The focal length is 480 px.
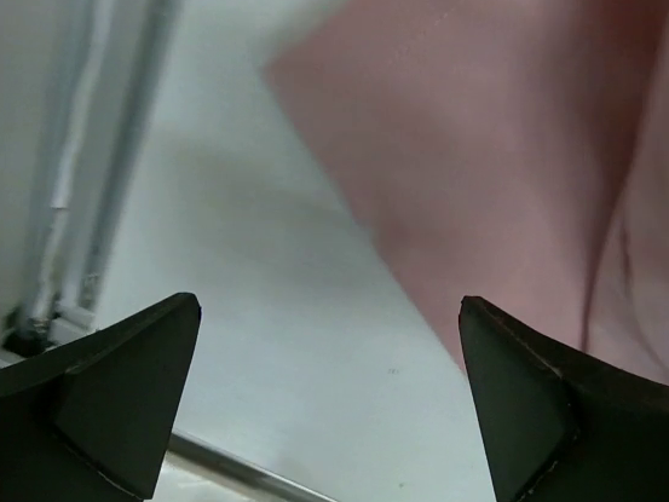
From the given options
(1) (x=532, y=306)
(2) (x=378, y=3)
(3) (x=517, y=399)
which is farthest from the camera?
(1) (x=532, y=306)

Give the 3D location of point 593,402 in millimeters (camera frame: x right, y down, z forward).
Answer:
(38, 22, 69)

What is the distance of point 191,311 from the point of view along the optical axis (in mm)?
150

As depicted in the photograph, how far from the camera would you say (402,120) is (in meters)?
0.177

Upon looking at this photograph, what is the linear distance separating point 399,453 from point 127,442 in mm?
216

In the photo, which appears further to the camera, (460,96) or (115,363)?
(460,96)

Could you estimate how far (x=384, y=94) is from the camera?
0.568ft

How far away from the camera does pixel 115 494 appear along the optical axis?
0.100m

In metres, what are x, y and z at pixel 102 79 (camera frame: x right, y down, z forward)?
(-0.109, -0.080, 0.222)

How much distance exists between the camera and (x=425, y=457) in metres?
0.286

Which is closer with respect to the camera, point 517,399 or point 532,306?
point 517,399

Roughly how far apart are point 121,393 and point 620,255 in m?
0.189

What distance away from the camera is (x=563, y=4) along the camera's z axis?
0.485ft

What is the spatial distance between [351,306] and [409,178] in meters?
0.073

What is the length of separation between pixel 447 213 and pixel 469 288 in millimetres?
40

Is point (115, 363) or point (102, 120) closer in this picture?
point (115, 363)

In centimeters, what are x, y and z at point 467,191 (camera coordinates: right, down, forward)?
(5.3, -2.4, 18.8)

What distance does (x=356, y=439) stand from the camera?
0.940ft

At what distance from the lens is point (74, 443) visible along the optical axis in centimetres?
8.5

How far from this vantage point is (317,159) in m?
0.192

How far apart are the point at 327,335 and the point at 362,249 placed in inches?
2.22

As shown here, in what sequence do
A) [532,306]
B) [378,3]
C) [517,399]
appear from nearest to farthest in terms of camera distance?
1. [517,399]
2. [378,3]
3. [532,306]

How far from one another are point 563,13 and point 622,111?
4.1 centimetres
